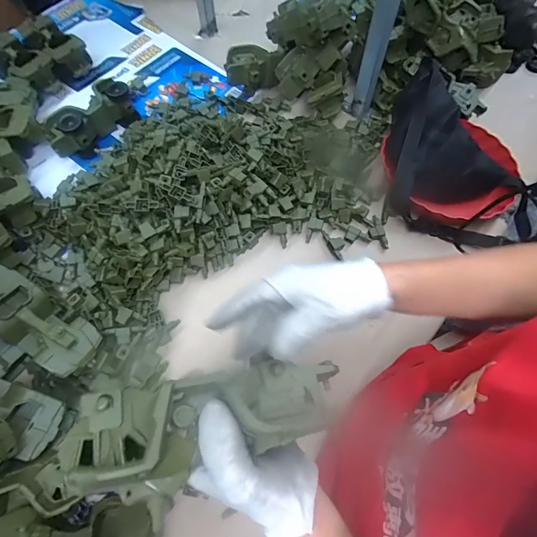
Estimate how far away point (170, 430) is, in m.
0.214
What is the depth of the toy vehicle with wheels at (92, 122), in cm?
70.1
